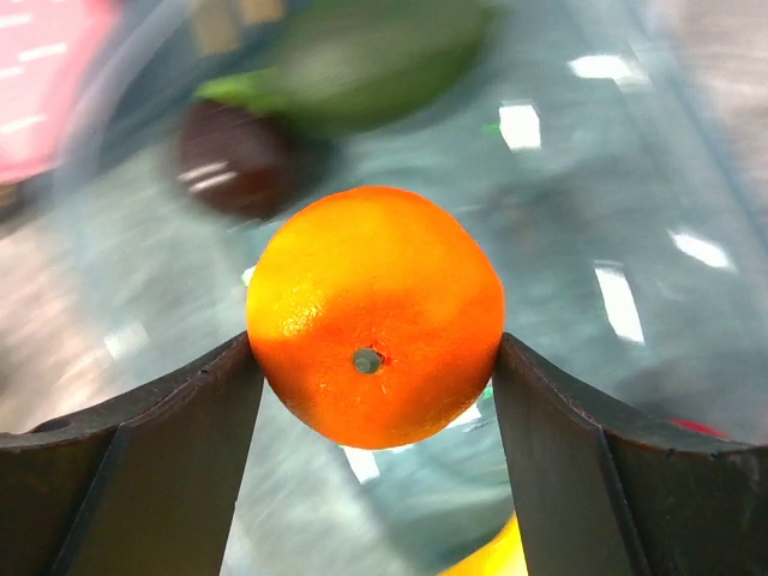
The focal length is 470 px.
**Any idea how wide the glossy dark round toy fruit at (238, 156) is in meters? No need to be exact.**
approximately 0.06 metres

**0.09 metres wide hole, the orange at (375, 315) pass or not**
yep

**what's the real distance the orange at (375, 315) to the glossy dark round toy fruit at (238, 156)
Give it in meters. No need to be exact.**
approximately 0.13 metres

